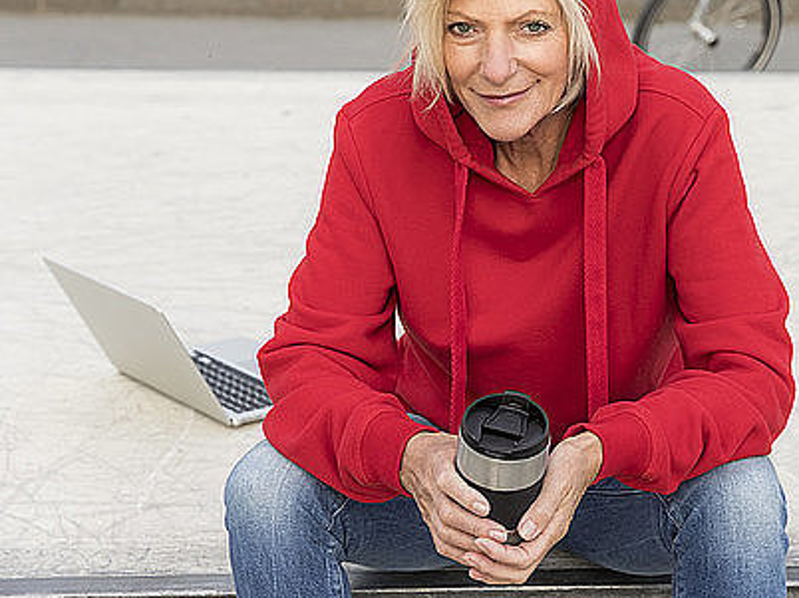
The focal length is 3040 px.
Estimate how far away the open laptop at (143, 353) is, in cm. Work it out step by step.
Edges: (43, 260), (269, 410)
Real size ~ 31.7 cm
Size in the image = sqrt((269 - 43)**2 + (410 - 260)**2) = 271 px
Distance = focal length * real size / size in the image = 3040 * 31.7 / 271 = 355.6 cm
